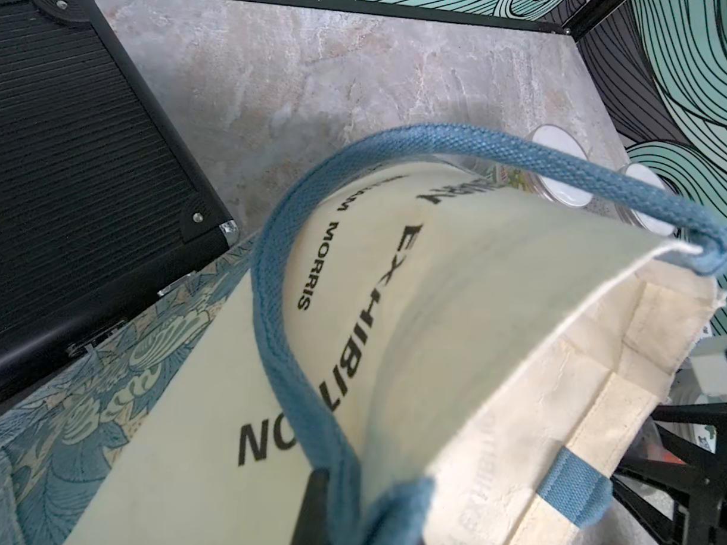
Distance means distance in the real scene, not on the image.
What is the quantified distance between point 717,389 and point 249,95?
423 mm

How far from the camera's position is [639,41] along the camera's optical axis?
66.6cm

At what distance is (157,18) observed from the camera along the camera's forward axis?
1.147 ft

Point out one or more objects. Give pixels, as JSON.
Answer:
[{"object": "strap", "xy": [271, 324]}, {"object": "bag", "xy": [466, 324]}]

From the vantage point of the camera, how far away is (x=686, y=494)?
0.28 meters

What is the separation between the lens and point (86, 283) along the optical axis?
0.724 feet

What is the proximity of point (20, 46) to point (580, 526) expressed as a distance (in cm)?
43.9

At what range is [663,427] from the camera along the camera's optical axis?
0.36m

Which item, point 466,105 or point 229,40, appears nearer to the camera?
point 229,40

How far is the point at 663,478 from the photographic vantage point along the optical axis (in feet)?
0.97

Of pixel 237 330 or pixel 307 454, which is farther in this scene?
pixel 237 330

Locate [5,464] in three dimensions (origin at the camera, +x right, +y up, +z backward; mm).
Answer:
(-201, -100, -221)

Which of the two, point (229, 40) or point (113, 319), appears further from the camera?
point (229, 40)

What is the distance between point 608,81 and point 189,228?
774mm

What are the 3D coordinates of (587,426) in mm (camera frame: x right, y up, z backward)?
(134, -86, -248)

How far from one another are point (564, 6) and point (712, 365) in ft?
2.12

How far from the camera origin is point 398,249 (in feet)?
0.39

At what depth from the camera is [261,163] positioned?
1.178ft
